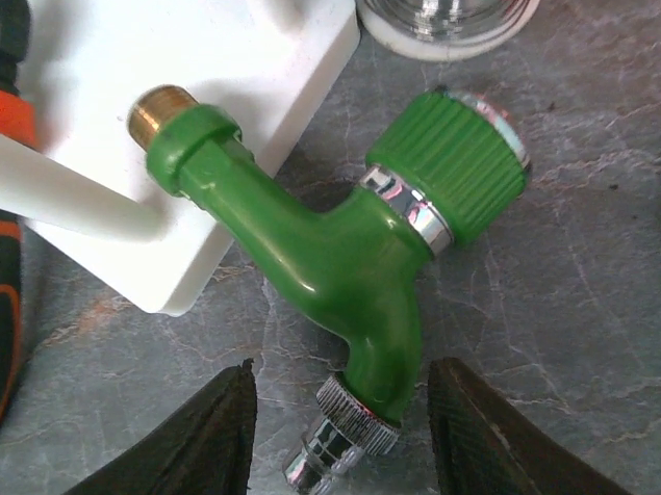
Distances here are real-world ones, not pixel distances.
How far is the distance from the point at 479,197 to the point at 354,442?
0.213 ft

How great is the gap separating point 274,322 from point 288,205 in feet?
0.141

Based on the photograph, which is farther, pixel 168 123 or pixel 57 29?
pixel 57 29

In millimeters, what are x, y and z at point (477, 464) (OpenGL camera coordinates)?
(23, -34, -64)

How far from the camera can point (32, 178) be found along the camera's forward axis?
78mm

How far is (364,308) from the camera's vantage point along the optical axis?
9.6cm

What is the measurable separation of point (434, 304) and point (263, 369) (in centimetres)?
5.6

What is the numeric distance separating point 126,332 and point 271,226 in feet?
0.239

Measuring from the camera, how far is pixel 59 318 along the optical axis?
0.460 ft

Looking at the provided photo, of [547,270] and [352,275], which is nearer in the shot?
[352,275]

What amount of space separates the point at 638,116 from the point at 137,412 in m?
0.181

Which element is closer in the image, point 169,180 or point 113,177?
point 169,180

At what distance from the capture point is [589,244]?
11.7 centimetres

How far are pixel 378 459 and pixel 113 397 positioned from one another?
0.285 ft

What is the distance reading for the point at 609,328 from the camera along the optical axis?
112 mm

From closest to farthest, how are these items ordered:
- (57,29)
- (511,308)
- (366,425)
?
(366,425) < (511,308) < (57,29)

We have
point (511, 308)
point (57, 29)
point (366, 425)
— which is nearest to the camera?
point (366, 425)

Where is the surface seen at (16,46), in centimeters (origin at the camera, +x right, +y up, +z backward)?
(-10.1, 6.5, -12.8)

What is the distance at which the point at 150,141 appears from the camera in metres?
0.104

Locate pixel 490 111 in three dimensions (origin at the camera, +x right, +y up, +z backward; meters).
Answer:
(0.036, 0.031, -0.091)

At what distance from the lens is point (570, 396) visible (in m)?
0.110

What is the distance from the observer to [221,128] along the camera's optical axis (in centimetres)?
10.3

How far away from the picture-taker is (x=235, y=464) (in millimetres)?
82
